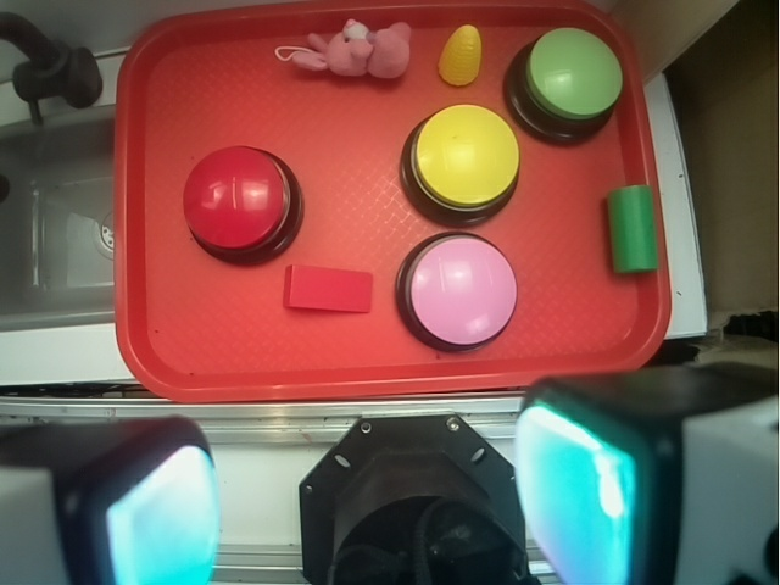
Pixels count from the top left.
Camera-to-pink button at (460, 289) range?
I'd estimate 282 mm.
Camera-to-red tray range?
I'd estimate 300 mm.
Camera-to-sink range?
I'd estimate 317 mm.
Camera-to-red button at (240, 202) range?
I'd estimate 282 mm.
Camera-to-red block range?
I'd estimate 300 mm.
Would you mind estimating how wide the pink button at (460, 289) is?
Around 75 mm across.
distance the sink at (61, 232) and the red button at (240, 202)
roughly 169 mm
